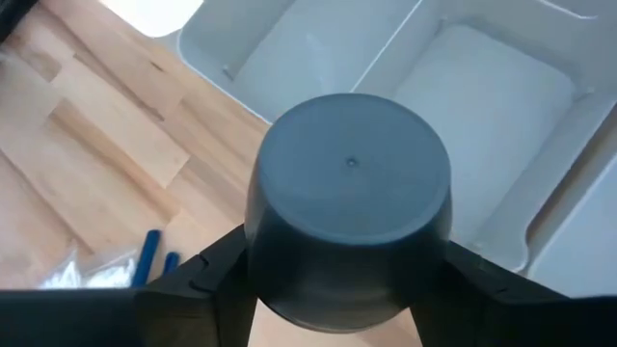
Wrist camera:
What about the dark oblong container located at (349, 206), within 100 millimetres of the jaw tips? Answer: Yes.
